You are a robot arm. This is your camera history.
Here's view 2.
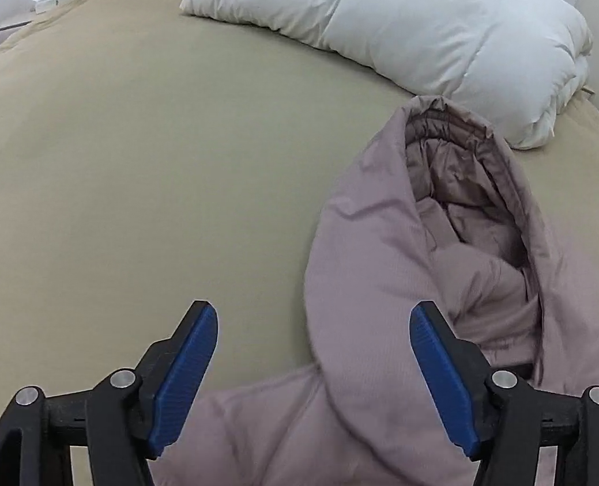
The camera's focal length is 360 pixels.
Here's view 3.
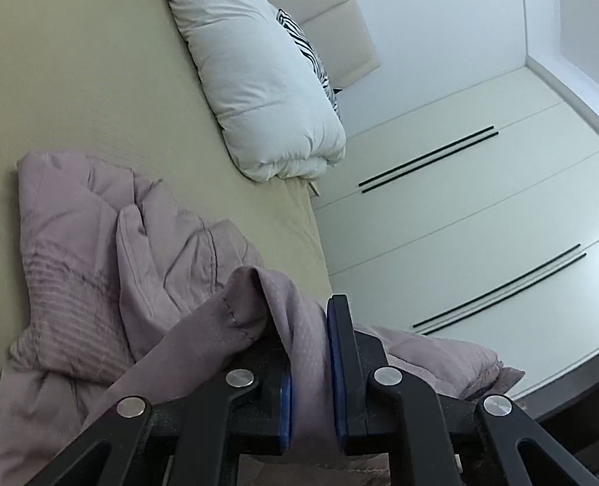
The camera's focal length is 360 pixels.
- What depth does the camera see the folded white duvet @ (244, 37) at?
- 75.2 centimetres
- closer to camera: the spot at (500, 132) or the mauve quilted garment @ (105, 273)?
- The mauve quilted garment @ (105, 273)
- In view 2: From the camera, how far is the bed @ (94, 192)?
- 36.7 centimetres
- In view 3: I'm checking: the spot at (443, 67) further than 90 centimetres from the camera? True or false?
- True
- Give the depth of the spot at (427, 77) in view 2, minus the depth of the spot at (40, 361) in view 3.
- 29.5 centimetres
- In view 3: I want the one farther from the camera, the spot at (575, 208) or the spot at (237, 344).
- The spot at (575, 208)
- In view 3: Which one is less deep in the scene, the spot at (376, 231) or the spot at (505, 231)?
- The spot at (505, 231)
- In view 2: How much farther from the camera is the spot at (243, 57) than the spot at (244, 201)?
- 25.8 centimetres
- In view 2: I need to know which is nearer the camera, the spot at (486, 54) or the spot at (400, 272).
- The spot at (400, 272)
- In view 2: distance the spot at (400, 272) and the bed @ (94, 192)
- 34.7 centimetres
